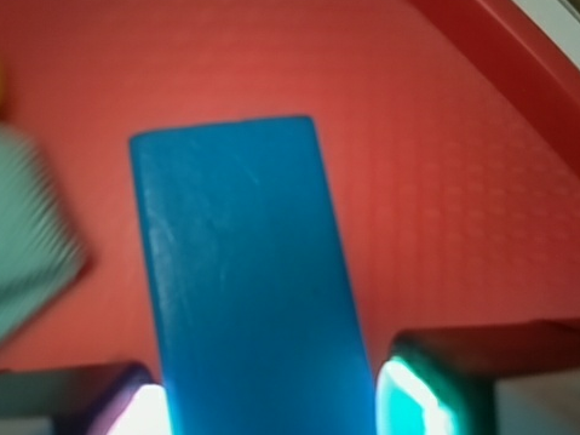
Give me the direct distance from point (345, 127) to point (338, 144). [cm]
My estimate is 0.7 centimetres.

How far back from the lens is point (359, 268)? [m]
It's 0.144 metres away.

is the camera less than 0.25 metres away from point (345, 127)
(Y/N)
Y

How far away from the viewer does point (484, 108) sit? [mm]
Around 153 millimetres.

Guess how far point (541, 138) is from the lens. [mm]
Somewhere near 153 millimetres.

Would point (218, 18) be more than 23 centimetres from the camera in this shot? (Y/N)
N

